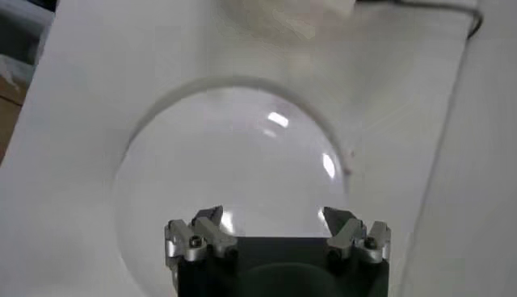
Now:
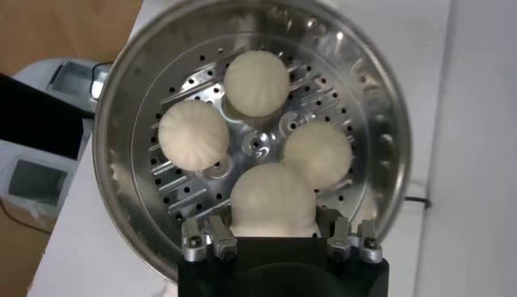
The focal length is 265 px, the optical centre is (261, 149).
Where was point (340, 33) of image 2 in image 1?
out of view
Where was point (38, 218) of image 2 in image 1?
[11, 80]
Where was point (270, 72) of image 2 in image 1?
out of view
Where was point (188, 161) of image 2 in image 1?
out of view
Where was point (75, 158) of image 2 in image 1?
[50, 11]
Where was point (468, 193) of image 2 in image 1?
out of view
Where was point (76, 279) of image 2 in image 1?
[94, 58]
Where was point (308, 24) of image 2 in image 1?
out of view
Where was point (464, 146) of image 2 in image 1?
out of view
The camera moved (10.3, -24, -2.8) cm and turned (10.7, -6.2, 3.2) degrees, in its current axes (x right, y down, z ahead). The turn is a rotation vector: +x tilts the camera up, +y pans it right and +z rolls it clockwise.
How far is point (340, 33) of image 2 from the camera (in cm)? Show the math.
Match in image 1: out of view, so can't triangulate
Depth by eye ≈ 27.8 cm
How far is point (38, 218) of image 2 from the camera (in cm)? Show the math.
Match in image 1: (11, 80)
Lens distortion: small
Corrected for the turn = (11, 80) rotated by (-10.7, 6.2, -3.2) degrees = (64, 146)
Parallax in y = 146 - 218 = -72 px
Pixels from centre = 146 - 149 = -3 px
Depth = (focal length × move down - pixels from centre × move ahead) / parallax = (265 × (-24) - (-3) × (-2.8)) / (-72) = (-6360 - 8.4) / (-72) = -6368.4 / (-72) = 88.4 cm
